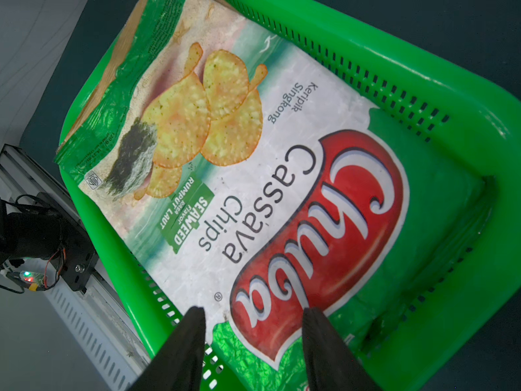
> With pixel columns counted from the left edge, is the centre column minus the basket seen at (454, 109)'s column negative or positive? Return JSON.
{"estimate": "negative"}
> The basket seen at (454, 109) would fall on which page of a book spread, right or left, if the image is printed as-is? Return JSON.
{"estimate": "right"}
